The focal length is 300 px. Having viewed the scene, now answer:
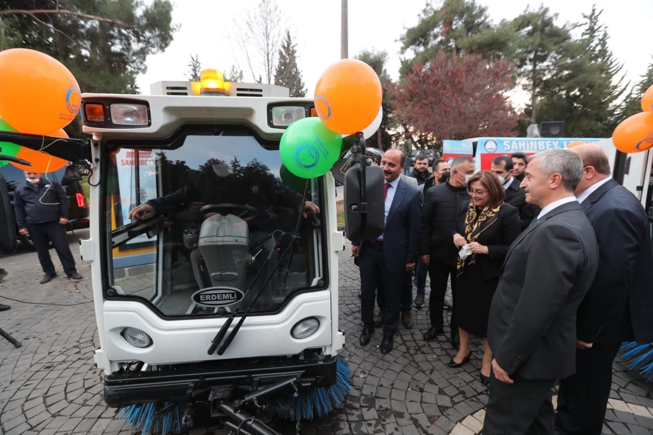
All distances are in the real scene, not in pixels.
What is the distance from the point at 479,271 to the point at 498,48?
2415 centimetres

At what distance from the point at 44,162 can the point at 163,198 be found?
2.44 feet

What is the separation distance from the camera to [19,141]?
5.32 feet

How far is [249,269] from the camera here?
2246 mm

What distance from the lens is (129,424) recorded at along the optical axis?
241 cm

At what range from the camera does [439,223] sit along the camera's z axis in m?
3.47

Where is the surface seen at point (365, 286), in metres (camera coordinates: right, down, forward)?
(0.45, 0.80, 3.51)

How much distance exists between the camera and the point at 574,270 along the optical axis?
148 centimetres

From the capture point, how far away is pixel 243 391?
1990 mm

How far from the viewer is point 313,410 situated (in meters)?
2.43

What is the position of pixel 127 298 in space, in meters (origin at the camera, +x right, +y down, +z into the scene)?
(-1.31, 0.53, 2.00)

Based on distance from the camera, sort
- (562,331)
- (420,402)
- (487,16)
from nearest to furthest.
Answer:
(562,331) < (420,402) < (487,16)

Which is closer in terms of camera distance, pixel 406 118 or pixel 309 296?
pixel 309 296

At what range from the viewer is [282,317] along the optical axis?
2072mm

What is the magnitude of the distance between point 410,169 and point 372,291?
13.8m

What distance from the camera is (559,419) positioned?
7.63ft

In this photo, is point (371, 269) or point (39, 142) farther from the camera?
point (371, 269)

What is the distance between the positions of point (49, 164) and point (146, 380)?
4.99ft

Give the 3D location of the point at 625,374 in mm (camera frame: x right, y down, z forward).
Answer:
(2912, 1527, 2967)

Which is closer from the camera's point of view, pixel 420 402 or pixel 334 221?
pixel 334 221

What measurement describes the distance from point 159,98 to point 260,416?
2.12 meters

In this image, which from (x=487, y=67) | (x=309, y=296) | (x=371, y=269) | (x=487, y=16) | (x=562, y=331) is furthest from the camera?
(x=487, y=16)

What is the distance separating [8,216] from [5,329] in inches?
162
